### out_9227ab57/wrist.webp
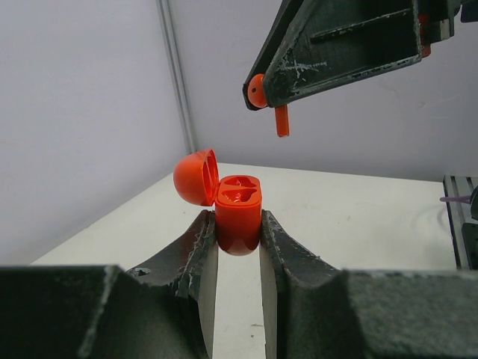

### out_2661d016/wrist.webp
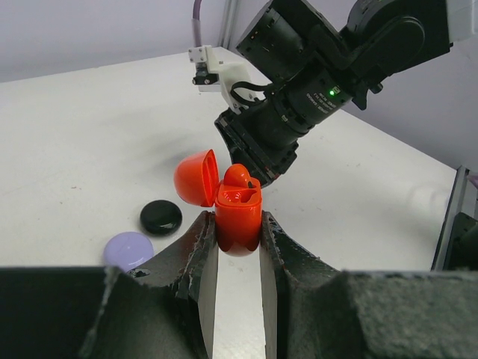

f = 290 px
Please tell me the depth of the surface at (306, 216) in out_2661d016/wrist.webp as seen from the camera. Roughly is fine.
About 17 inches
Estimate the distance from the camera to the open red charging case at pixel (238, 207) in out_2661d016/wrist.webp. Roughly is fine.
About 5 inches
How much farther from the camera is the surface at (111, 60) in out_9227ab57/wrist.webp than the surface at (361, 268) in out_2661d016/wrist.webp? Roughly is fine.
13 inches
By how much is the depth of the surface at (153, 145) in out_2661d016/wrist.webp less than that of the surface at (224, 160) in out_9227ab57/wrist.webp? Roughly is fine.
20 inches
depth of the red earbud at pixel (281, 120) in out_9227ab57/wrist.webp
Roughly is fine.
About 6 inches
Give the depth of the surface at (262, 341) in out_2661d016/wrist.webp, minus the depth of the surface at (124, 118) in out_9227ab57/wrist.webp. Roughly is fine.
-19 inches
